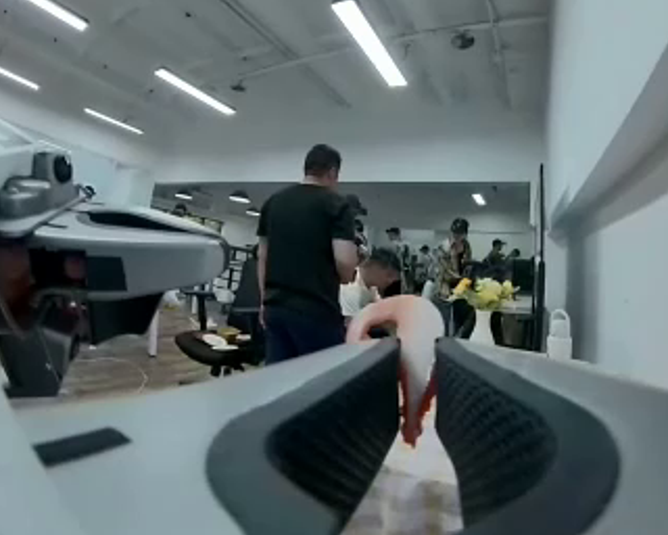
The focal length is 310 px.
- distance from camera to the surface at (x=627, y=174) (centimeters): 81
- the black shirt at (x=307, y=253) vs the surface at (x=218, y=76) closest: black shirt at (x=307, y=253)
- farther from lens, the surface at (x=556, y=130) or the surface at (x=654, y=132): surface at (x=556, y=130)
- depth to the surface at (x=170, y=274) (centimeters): 18
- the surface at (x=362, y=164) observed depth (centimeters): 431
